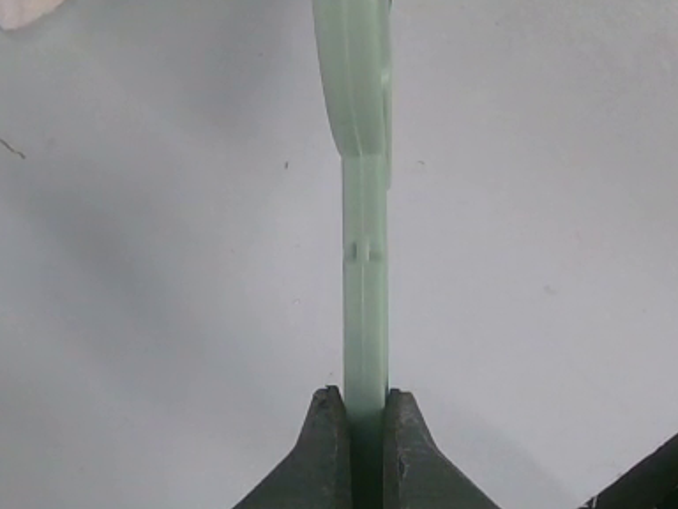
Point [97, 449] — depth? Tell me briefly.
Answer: Depth: 34.8 centimeters.
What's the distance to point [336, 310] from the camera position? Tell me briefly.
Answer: That's 30.9 centimeters.
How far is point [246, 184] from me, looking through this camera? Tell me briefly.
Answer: I'd estimate 29.7 centimeters.
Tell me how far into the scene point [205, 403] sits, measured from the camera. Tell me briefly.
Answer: Its depth is about 33.2 centimeters.
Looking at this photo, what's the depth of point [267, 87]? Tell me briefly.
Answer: About 28.4 centimeters.
